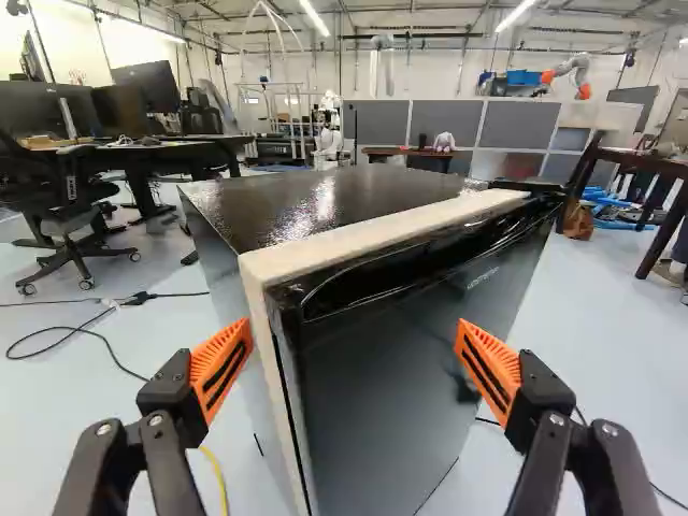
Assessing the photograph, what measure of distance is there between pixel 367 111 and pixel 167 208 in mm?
2635

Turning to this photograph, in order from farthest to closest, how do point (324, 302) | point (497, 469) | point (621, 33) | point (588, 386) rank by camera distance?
point (621, 33), point (588, 386), point (497, 469), point (324, 302)

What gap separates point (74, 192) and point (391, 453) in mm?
1903

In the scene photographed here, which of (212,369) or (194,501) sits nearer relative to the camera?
(194,501)

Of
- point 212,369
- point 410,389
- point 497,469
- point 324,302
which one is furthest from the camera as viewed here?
point 497,469

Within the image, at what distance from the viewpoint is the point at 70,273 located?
1687mm

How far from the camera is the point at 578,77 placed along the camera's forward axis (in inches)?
116.46

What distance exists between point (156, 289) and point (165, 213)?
5.729ft

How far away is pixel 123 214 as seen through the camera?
2.738m

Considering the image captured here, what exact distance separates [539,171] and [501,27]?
4769 mm

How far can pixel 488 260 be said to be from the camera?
29.2 cm

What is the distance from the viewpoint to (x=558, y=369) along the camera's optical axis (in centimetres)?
108.2

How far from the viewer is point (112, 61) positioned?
187.19 inches

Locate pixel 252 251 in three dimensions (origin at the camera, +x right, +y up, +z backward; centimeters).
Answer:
(-8.2, 1.4, -20.5)

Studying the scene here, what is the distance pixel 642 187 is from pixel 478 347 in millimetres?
4657

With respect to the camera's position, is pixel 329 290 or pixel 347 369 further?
pixel 347 369

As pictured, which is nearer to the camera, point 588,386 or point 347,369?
point 347,369

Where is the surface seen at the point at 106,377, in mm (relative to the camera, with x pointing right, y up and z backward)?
(-983, -436, -997)

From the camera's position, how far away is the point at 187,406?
0.369 ft

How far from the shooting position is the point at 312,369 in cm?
18.4

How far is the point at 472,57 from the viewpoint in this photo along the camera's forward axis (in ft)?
21.313

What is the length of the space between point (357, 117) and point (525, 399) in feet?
12.022

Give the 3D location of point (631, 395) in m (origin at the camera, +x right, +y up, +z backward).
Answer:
(1.091, -0.501, -0.975)
